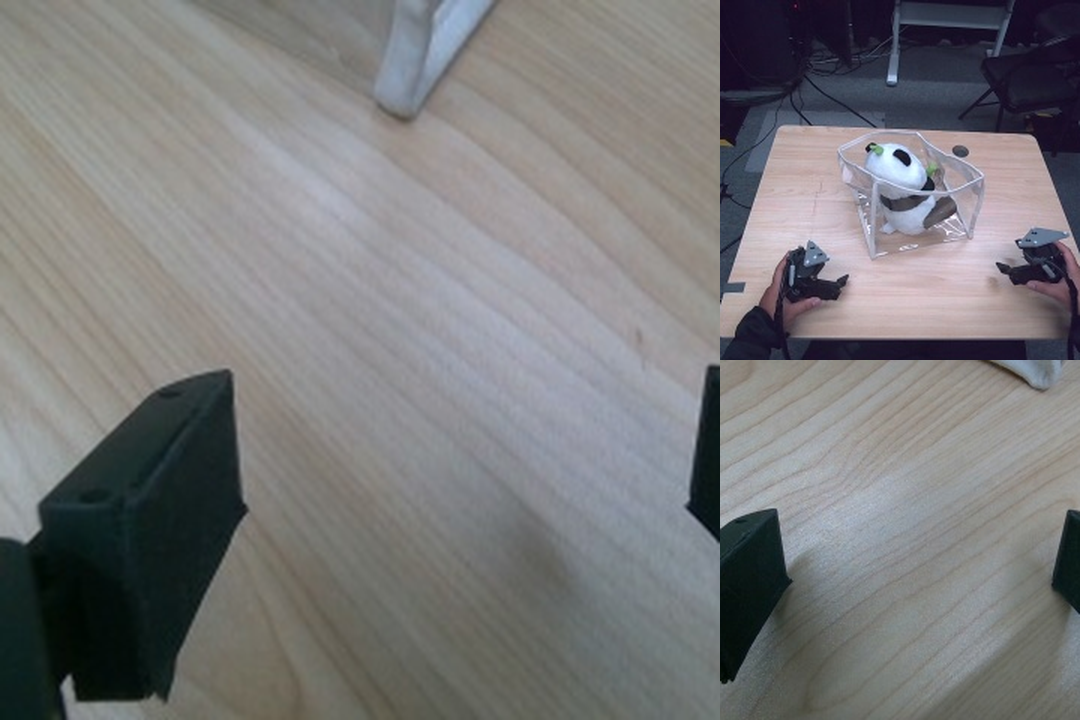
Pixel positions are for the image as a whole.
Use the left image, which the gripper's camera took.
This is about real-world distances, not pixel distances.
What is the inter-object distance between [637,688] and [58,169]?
0.162m

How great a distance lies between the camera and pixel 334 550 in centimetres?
12.4

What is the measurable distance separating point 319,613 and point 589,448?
0.063 metres

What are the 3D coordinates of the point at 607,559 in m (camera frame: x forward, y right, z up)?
(0.125, 0.049, -0.039)

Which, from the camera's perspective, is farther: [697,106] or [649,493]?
[697,106]

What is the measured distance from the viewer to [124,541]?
6.5 centimetres

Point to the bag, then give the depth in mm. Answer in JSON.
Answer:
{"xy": [424, 52], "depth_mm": 155}

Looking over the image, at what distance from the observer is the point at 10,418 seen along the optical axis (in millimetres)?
131

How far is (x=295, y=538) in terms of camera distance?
4.91 inches

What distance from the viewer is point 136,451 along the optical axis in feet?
0.246

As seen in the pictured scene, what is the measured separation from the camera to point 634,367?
141mm

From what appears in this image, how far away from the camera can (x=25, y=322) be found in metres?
0.139

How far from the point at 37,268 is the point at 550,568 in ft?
0.402

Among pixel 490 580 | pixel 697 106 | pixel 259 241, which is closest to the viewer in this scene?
pixel 490 580

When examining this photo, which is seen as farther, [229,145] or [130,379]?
[229,145]

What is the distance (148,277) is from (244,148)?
0.130 feet

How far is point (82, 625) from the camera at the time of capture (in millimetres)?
67

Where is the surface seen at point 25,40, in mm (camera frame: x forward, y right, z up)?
(166, -82, 79)
